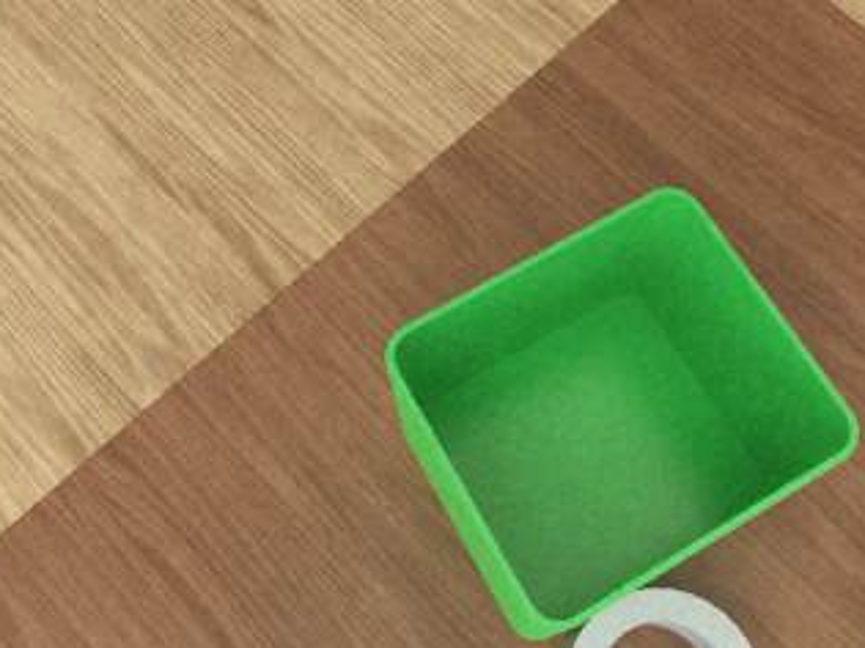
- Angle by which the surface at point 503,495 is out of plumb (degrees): 90
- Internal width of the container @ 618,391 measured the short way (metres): 0.16
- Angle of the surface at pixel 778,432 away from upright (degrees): 0
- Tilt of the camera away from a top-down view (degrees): 18
